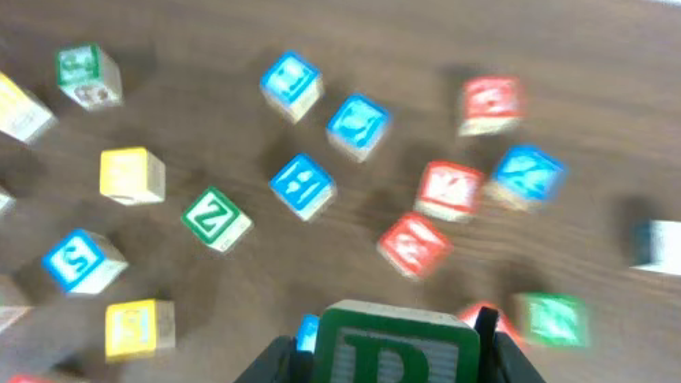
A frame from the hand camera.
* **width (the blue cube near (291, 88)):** 3.8 cm.
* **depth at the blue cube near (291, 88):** 30.1 cm.
